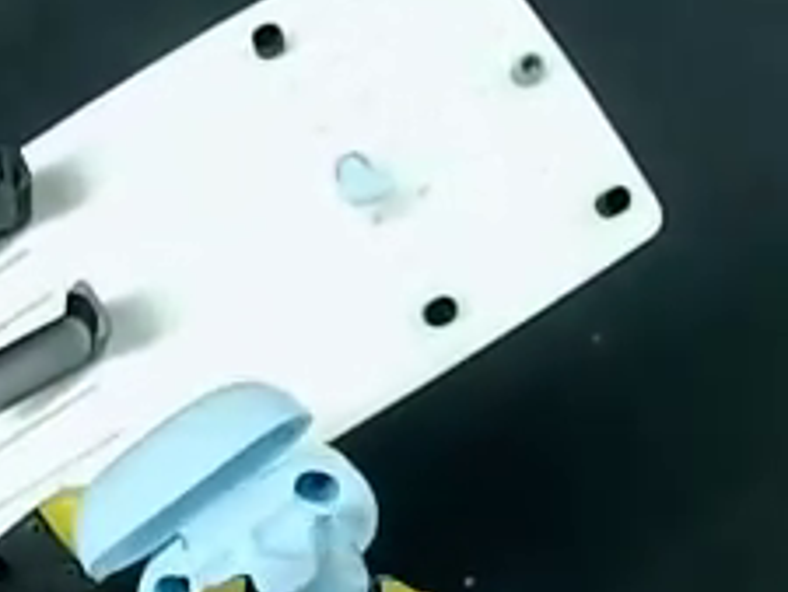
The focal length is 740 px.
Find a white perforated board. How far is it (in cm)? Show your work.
Position in the image: (236, 162)
Edge pixels: (139, 75), (353, 421)
Size in the image = √((353 − 139)² + (421 − 75)²) = 407 px
Actual size ≈ 15.6 cm
Depth = focal length × actual size / size in the image = 740 × 15.6 / 407 = 28.4 cm
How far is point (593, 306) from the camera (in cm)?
27.4
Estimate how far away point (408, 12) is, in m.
0.274
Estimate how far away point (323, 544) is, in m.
0.114
